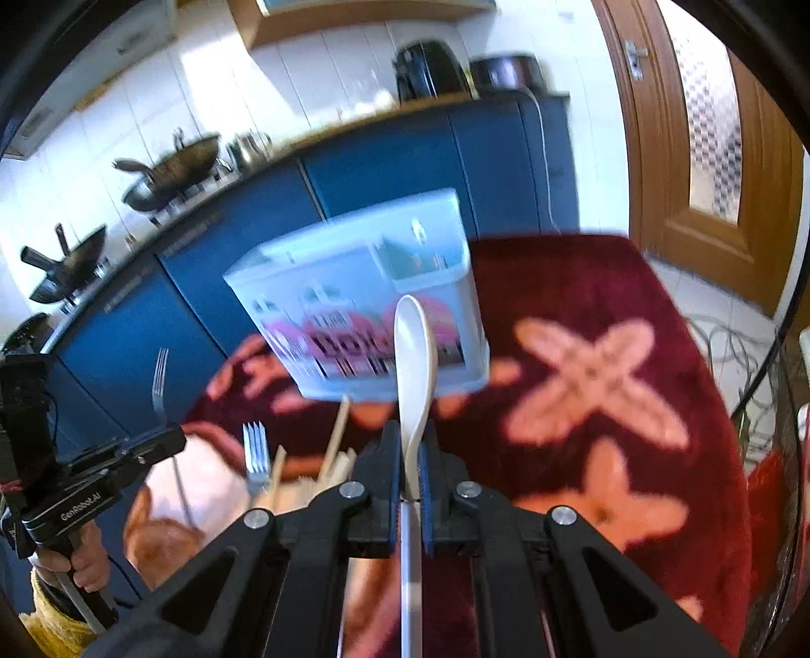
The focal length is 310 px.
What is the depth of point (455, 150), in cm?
78.9
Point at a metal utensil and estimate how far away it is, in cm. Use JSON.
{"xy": [254, 437], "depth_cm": 26.9}
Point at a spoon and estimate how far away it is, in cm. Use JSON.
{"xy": [414, 343], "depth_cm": 12.1}
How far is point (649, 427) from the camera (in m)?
0.162
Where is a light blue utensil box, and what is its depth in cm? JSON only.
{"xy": [322, 291], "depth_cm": 20.5}
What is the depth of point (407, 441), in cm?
10.7
